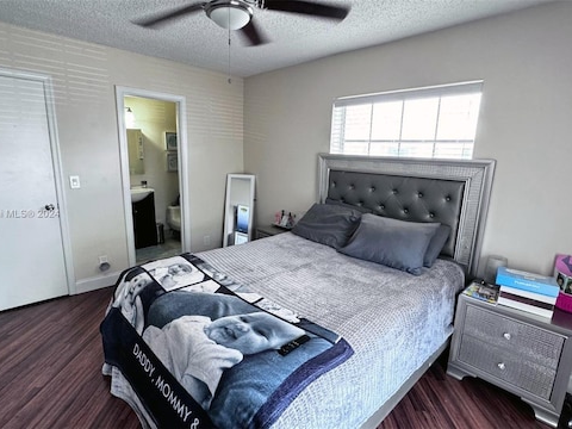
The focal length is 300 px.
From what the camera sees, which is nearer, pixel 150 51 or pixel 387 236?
pixel 387 236

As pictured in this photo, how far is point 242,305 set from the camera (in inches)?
55.1

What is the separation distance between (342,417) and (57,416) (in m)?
1.54

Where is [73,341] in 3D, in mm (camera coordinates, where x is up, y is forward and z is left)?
(-940, 2215, 1575)

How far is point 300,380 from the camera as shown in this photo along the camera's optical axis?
994 millimetres

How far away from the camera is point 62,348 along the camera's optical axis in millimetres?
2137

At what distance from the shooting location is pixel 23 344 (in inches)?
85.2

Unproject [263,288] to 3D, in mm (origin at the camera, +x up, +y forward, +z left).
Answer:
(-413, 1652, 121)

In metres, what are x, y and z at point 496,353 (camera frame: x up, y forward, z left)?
(-0.82, 1.75, -1.25)

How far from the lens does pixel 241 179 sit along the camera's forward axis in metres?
3.80

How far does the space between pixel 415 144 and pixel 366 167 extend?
1.42ft

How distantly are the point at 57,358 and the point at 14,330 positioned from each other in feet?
2.06

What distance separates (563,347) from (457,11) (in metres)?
2.01

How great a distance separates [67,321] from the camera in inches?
97.2

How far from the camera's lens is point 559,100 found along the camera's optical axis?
1726 millimetres

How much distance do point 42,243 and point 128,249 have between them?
0.72 m

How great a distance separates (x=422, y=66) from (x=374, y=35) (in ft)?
1.41

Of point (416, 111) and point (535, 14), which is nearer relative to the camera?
point (535, 14)

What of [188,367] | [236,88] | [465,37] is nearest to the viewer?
[188,367]

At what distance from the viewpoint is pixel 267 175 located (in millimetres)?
3615

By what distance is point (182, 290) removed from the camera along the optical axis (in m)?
1.54

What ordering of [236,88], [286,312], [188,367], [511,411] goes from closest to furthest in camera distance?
[188,367]
[286,312]
[511,411]
[236,88]
